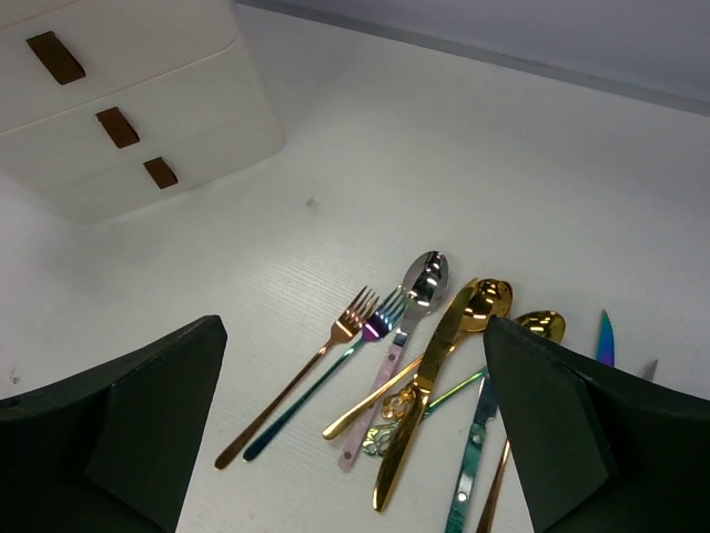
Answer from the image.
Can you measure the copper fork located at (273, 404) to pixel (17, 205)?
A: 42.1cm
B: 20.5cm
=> A: 42.1cm
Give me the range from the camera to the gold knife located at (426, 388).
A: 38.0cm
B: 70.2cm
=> A: 38.0cm
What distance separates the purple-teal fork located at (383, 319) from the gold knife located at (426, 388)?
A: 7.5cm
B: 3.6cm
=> A: 7.5cm
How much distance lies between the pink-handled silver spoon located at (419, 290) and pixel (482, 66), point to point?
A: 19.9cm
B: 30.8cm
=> B: 30.8cm
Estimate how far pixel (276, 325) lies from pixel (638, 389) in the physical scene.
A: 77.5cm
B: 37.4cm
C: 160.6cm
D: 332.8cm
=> B: 37.4cm
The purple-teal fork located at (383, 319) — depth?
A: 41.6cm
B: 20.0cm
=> A: 41.6cm
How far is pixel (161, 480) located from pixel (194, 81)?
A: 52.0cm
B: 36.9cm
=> B: 36.9cm
